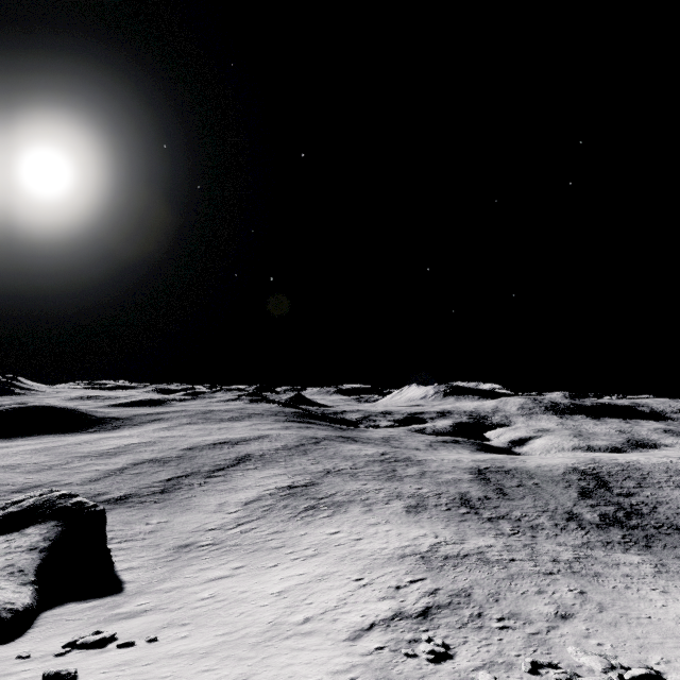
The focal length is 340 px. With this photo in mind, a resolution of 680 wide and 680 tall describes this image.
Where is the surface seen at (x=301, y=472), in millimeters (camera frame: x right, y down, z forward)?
(-6502, 22177, 57000)

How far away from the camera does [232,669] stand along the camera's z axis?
12328 millimetres

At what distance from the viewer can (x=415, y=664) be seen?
12.8 meters

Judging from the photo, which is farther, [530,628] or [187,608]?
[187,608]

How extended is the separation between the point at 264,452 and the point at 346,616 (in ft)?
190

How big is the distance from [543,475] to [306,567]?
4925 centimetres

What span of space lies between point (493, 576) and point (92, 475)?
6245 centimetres

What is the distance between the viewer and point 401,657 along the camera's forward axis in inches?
524

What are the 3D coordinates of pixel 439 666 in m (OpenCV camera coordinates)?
(3.70, 12.18, 12.67)

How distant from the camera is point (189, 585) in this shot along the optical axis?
22.4 meters

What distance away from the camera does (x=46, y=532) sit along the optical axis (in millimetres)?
26797

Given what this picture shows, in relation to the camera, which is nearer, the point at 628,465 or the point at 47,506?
the point at 47,506

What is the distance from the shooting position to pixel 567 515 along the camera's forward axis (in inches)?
1564

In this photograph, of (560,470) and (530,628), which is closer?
(530,628)

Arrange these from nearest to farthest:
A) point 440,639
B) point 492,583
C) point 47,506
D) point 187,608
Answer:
point 440,639 → point 187,608 → point 492,583 → point 47,506

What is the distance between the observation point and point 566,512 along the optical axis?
134ft

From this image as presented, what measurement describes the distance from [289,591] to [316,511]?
1968 cm

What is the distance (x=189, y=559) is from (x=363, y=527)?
15717mm

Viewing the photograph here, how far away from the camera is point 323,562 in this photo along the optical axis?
24.8 m

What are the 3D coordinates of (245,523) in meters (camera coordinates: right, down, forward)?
(-10.28, 20.05, 37.19)

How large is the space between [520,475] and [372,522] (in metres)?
34.1

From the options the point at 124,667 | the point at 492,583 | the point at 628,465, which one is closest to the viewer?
the point at 124,667

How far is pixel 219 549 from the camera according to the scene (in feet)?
99.1
